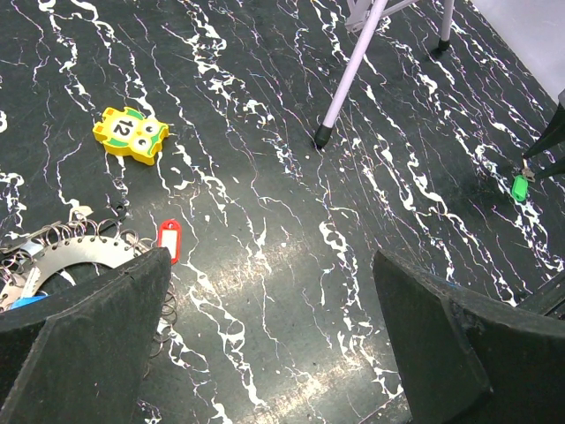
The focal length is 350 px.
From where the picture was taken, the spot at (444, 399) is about 3.5in away.
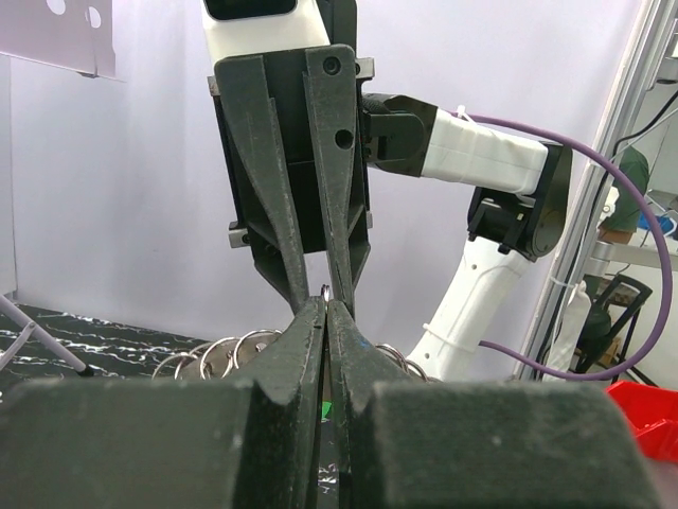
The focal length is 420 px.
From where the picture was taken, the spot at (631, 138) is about 23.2in away.
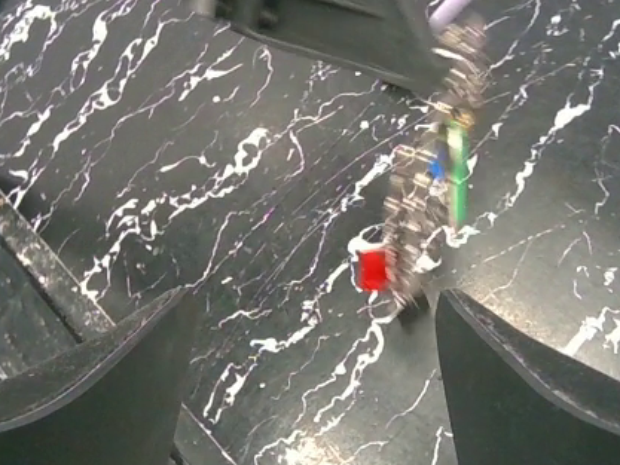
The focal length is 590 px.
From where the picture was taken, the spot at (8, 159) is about 21.8in away.
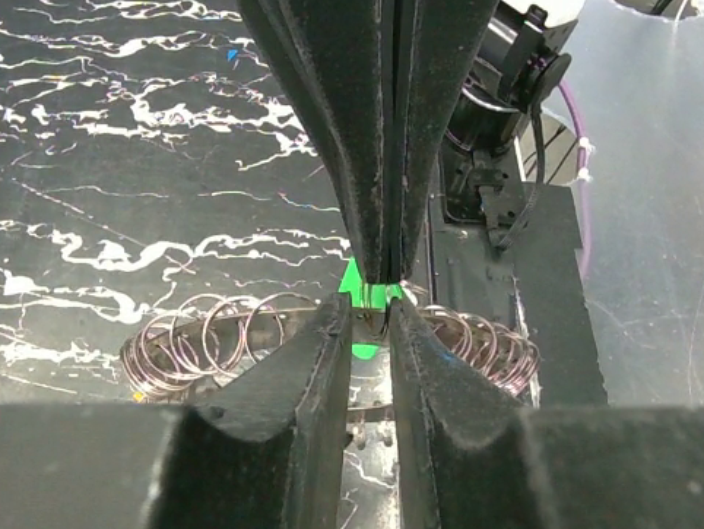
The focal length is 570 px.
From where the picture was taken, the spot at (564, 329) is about 16.5in away.
